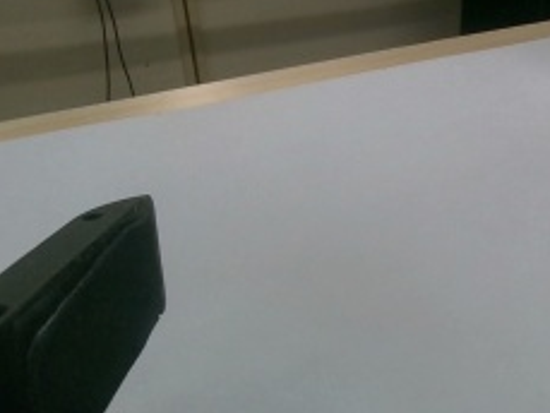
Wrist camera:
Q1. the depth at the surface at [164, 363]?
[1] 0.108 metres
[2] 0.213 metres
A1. 2

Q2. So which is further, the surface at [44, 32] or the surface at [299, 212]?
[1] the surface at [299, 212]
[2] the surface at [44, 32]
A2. 2

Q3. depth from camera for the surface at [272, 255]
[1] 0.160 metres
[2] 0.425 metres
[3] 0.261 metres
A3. 3

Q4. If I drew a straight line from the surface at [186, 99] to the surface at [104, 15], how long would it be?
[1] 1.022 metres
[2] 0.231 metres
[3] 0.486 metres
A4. 1

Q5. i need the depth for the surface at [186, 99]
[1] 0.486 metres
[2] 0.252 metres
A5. 1

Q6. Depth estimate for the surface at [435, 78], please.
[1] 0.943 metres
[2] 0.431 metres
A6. 2

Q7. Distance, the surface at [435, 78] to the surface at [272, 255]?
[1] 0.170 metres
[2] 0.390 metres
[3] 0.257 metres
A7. 3

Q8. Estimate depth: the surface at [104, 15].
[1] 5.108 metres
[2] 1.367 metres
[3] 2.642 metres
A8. 2

